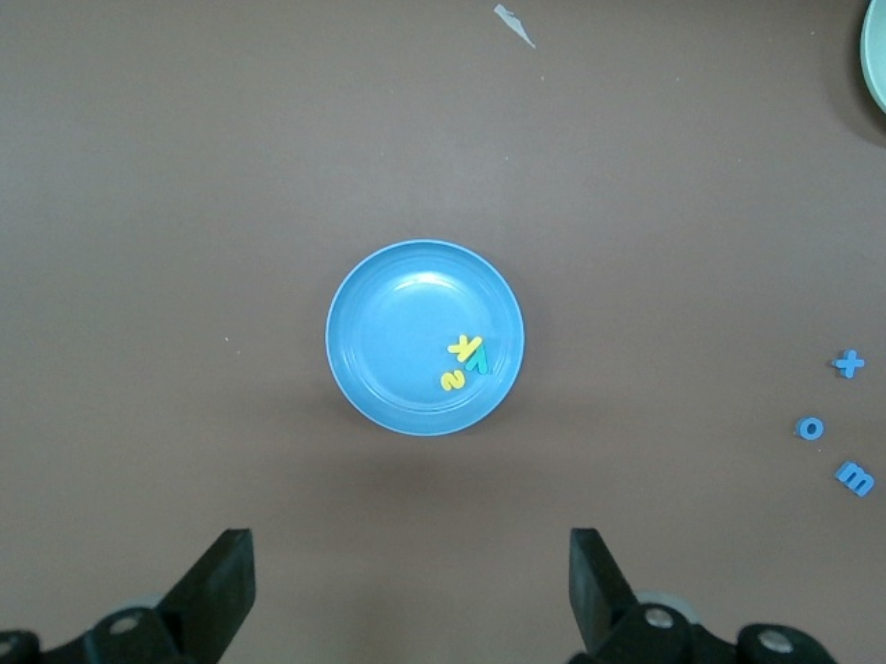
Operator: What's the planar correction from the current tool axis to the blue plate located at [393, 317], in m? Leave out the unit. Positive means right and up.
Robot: [-0.04, 0.05]
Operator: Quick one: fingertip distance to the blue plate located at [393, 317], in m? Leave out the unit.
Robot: 0.40
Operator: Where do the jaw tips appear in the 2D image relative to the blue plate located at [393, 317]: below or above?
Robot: below
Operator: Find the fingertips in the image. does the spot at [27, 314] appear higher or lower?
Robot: higher
